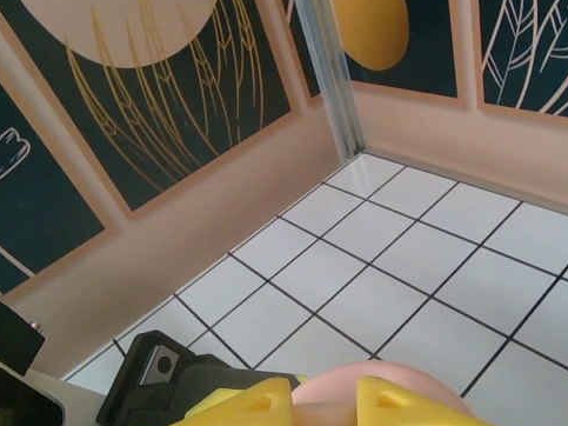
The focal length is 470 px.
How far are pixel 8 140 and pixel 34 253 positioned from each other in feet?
0.48

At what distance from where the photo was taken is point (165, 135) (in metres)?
0.68

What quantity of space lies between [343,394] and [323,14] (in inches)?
28.76

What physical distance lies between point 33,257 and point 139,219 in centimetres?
14.2

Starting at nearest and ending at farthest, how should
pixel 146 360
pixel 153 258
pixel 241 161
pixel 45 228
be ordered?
pixel 146 360
pixel 45 228
pixel 153 258
pixel 241 161

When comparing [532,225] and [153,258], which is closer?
[532,225]

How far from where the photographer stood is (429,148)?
74.0 cm

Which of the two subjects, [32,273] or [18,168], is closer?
[18,168]

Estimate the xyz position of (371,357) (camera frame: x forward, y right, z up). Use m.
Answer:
(0.489, 0.094, -0.156)

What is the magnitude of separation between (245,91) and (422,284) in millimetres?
399

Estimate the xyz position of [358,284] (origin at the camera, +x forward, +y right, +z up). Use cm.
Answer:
(58.0, 9.4, -9.0)

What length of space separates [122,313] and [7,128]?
0.29 meters

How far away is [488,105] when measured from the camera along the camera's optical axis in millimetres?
604

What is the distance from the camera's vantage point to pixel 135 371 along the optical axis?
16.3cm

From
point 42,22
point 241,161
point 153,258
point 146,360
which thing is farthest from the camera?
point 241,161

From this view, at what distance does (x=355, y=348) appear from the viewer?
1.654ft

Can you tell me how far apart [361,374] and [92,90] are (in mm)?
594

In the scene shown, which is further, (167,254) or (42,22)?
(167,254)

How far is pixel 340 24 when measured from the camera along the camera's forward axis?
2.428 ft

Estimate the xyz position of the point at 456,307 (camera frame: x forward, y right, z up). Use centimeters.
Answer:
(50.2, 19.3, -10.6)

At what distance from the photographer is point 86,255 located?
25.91 inches

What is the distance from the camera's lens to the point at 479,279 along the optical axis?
0.52 meters

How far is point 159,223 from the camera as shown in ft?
2.32
